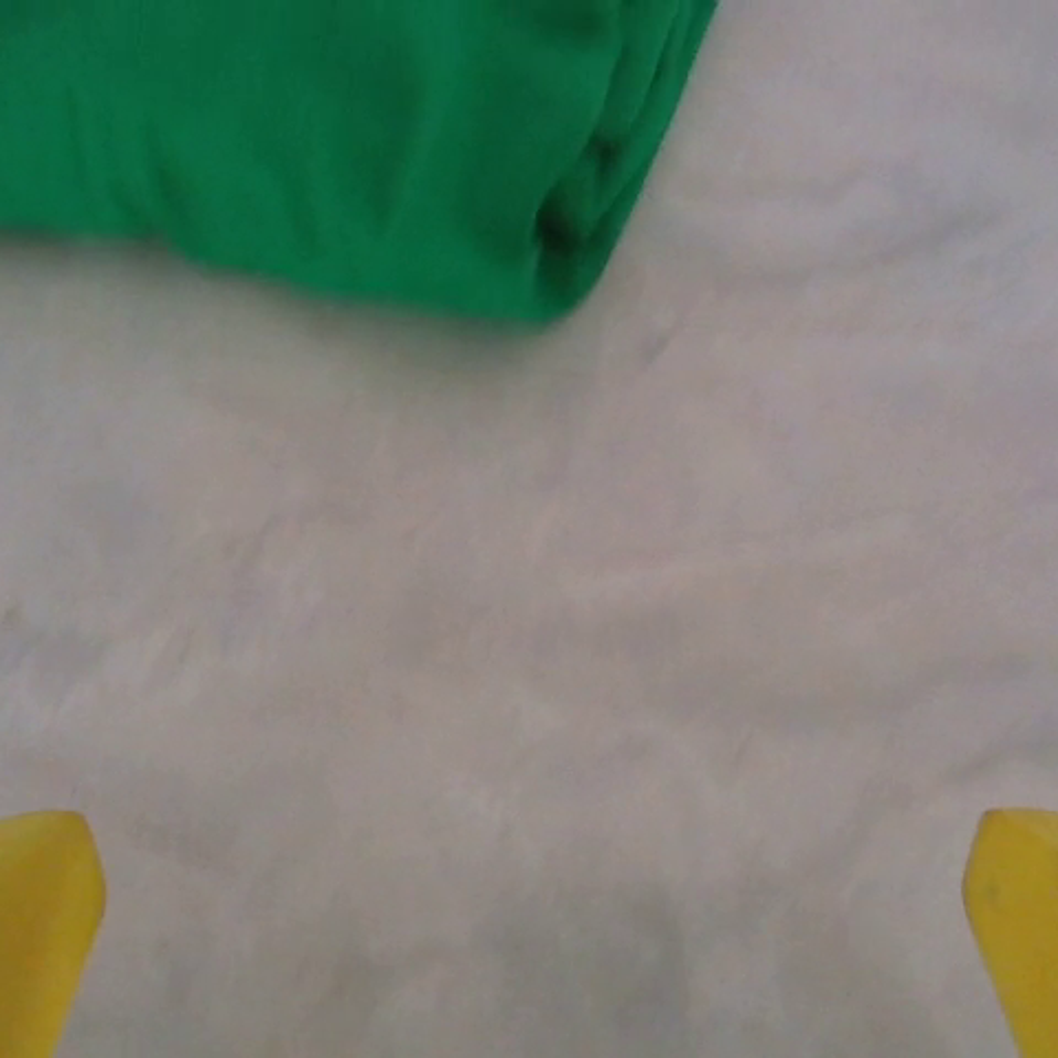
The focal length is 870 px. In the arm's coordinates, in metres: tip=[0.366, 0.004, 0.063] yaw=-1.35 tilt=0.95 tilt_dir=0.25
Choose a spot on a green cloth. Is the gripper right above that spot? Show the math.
Green cloth: pixel (441, 155)
Spot straight below the gripper: (543, 901)
Gap right in the picture ~ -0.015 m
Gap up in the picture ~ 0.118 m
Picture right, in the arm's axes = (cos(yaw), sin(yaw)) = (cos(-1.35), sin(-1.35)) = (0.219, -0.976)
Picture up, in the arm's axes = (-sin(yaw), cos(yaw)) = (0.976, 0.219)
Move = gap right * picture right + gap up * picture up = -0.015 * (0.219, -0.976) + 0.118 * (0.976, 0.219) = (0.112, 0.040) m
New position = tip + move = (0.366, 0.004) + (0.112, 0.040) = (0.478, 0.044) m
Length of the move = sqrt(0.112**2 + 0.040**2) = 0.119 m
Lined up (within 0.02 m)? 0.119 >= 0.02, so no
